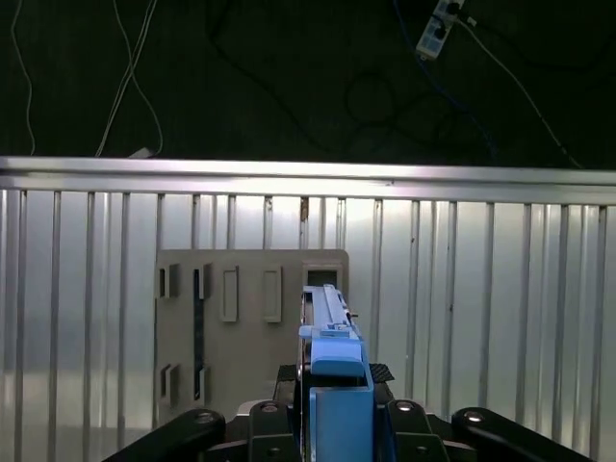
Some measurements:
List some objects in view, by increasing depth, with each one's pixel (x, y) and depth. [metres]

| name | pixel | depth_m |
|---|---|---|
| black cable | [596, 60] | 1.189 |
| white power strip | [429, 46] | 1.203 |
| black cable | [390, 123] | 1.222 |
| black cable | [264, 85] | 1.240 |

